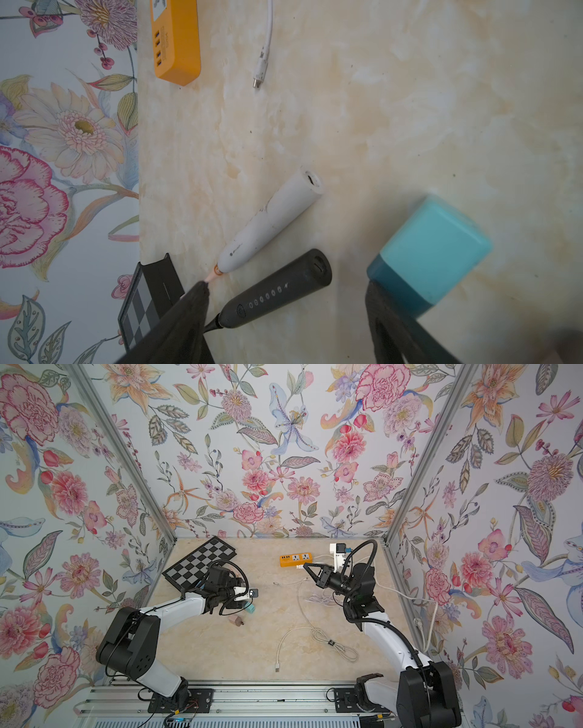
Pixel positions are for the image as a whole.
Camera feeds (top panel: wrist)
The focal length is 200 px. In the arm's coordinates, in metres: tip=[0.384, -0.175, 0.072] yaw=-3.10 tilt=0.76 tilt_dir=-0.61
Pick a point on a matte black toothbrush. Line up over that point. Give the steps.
Matte black toothbrush: at (277, 290)
Where the gripper would land: (341, 250)
Gap right in the picture ≈ -0.040 m
Gap up in the picture ≈ -0.030 m
Picture right, in the arm's axes = (cos(yaw), sin(yaw)) = (cos(-3.10), sin(-3.10)) = (-0.999, -0.042)
Picture up, in the arm's axes = (-sin(yaw), cos(yaw)) = (0.042, -0.999)
Move = gap right × picture right + gap up × picture up = -0.040 × (-0.999, -0.042) + (-0.030) × (0.042, -0.999) = (0.039, 0.032) m
Goal = tip + move = (0.384, -0.175) + (0.039, 0.032) = (0.423, -0.143) m
Length of the move = √(0.039² + 0.032²) = 0.050 m
Lined up before the move (within 0.02 m)? 0.050 ≥ 0.02, so no
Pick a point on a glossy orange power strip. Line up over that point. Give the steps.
Glossy orange power strip: at (176, 44)
Where the gripper would land: (341, 250)
Gap right in the picture ≈ -0.174 m
Gap up in the picture ≈ 0.179 m
Picture right, in the arm's axes = (cos(yaw), sin(yaw)) = (cos(-3.10), sin(-3.10)) = (-0.999, -0.042)
Picture up, in the arm's axes = (-sin(yaw), cos(yaw)) = (0.042, -0.999)
Move = gap right × picture right + gap up × picture up = -0.174 × (-0.999, -0.042) + 0.179 × (0.042, -0.999) = (0.181, -0.172) m
Goal = tip + move = (0.384, -0.175) + (0.181, -0.172) = (0.565, -0.347) m
Length of the move = √(0.181² + (-0.172)²) = 0.250 m
Lined up before the move (within 0.02 m)? 0.250 ≥ 0.02, so no
